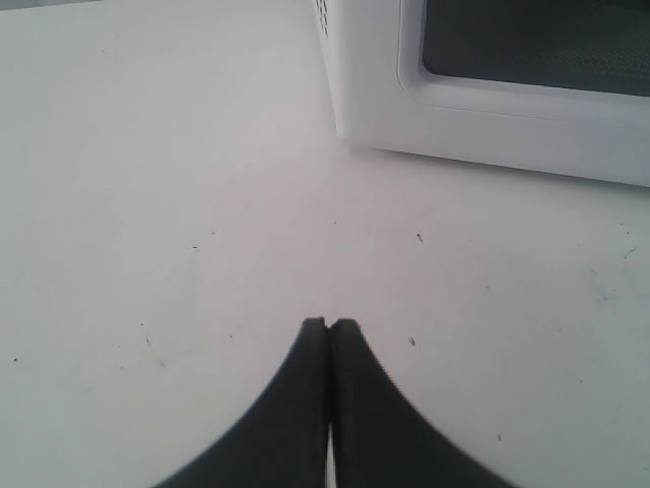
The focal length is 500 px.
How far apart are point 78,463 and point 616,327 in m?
0.230

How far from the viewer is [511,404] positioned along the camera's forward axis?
0.203 meters

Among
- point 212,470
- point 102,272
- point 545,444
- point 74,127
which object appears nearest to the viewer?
point 212,470

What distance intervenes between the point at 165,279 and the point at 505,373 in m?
0.170

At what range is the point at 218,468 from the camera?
6.2cm

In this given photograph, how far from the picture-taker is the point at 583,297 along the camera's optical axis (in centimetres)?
23.7

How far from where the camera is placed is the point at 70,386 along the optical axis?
21.6 centimetres

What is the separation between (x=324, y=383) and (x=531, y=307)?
177mm

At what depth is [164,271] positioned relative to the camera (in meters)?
0.265

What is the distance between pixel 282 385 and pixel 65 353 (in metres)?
0.184

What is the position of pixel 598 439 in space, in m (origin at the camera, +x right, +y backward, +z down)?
(0.103, -0.189, 0.082)

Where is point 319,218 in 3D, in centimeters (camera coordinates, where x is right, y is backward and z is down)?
(-0.2, -29.4, -0.2)

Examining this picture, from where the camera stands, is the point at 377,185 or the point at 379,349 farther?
the point at 377,185

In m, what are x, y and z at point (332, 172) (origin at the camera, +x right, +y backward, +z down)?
(0.006, -0.325, -0.032)

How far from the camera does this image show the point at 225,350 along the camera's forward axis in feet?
0.747

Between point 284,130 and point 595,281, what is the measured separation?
0.724 feet

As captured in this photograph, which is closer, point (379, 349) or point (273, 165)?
point (379, 349)

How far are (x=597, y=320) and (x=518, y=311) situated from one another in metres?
0.033

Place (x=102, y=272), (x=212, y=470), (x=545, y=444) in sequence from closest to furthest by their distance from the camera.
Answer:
(x=212, y=470) < (x=545, y=444) < (x=102, y=272)

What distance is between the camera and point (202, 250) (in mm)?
276

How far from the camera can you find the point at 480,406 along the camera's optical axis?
204 mm

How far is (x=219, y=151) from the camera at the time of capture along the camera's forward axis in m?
0.346

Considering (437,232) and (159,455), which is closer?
(159,455)
